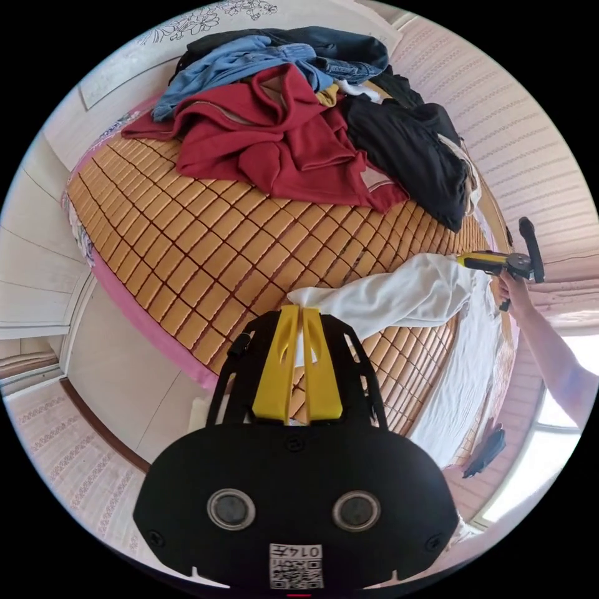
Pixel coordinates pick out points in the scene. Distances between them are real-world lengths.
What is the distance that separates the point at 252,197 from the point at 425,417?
0.51 m

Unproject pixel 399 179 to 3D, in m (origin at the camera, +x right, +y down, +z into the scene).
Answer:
(0.190, -0.247, 0.263)

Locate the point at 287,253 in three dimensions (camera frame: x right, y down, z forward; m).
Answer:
(-0.019, -0.063, 0.211)

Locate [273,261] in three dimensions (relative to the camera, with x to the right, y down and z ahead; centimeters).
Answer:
(-3.5, -5.1, 20.6)

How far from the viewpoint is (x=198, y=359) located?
0.583 feet

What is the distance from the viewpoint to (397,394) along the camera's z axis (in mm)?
254

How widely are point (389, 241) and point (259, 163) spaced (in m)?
0.23

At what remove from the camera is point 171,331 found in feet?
0.55

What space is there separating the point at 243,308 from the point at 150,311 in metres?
0.12

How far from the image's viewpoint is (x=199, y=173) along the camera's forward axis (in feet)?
0.56

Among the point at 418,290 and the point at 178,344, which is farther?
the point at 418,290

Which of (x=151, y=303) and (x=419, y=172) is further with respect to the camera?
(x=419, y=172)

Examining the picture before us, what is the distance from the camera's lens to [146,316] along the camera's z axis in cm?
16.1

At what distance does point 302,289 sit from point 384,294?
0.422ft

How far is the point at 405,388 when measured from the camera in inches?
10.30

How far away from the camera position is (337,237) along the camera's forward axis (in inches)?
9.15

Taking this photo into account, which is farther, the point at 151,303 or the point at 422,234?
the point at 422,234

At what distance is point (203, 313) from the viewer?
0.592 ft

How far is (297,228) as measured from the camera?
0.22m

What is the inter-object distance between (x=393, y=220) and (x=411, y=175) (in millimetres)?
113

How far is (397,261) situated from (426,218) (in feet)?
0.58
